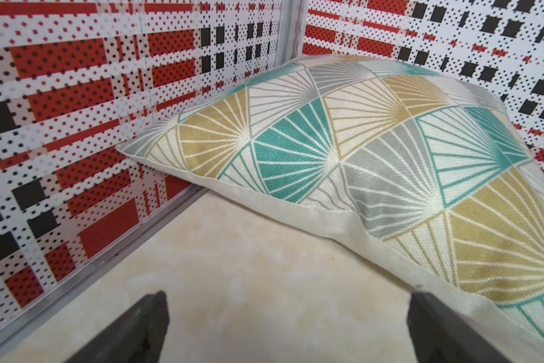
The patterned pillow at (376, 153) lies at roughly 19.6 centimeters from the camera.
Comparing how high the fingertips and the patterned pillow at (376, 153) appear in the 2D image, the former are lower.
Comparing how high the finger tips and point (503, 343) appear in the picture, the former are higher.
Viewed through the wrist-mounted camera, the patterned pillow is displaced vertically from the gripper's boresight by 0.3 centimeters up.
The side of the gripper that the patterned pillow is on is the right.
